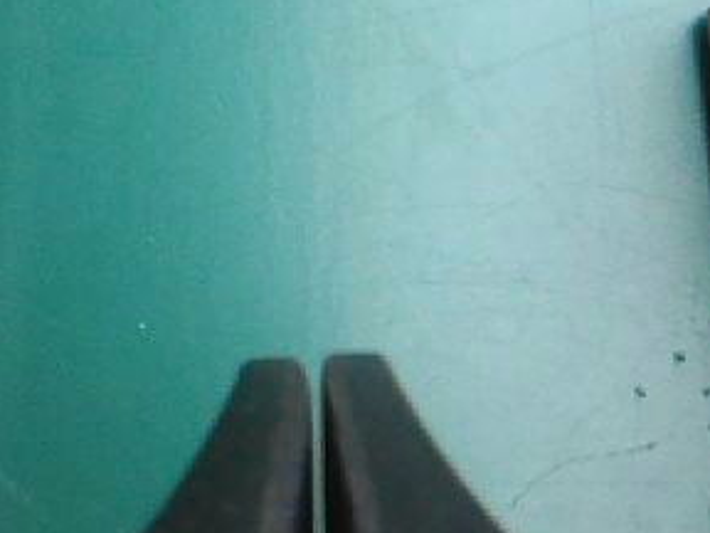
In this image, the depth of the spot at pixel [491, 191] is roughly 32.2 centimetres.
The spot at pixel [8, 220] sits 31.6 centimetres from the camera.
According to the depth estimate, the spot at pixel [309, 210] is 31.9 centimetres from the camera.
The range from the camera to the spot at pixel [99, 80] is 32.1 centimetres.
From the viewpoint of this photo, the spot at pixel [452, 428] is 31.5 centimetres away.
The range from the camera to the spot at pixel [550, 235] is 32.1 centimetres.
